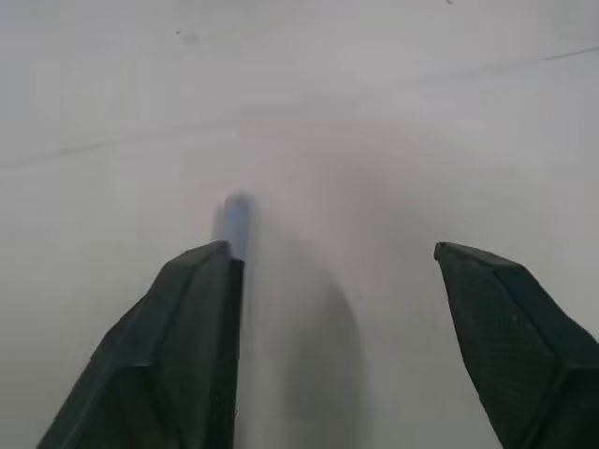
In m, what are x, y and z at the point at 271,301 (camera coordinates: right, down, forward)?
(-0.010, 0.027, 0.130)

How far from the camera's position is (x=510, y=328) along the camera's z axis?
66mm

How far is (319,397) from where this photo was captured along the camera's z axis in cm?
11.0

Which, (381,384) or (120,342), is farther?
(381,384)

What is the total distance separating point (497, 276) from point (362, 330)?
0.197ft

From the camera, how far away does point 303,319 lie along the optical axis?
0.413 feet

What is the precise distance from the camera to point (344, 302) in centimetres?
13.0

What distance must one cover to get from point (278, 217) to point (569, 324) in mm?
109

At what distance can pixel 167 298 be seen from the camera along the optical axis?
0.217 ft

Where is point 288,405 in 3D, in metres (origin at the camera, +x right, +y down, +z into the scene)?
(-0.003, 0.053, 0.109)

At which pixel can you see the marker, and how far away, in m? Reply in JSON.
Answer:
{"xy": [235, 218], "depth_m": 0.152}

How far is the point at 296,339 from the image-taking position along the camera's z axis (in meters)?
0.122

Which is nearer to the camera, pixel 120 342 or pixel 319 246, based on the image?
pixel 120 342

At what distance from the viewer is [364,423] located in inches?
4.16

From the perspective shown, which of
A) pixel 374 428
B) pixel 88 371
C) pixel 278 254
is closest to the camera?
pixel 88 371

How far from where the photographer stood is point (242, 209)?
0.510 feet

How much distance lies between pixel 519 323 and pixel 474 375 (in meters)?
0.021

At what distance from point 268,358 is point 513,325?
0.245 ft
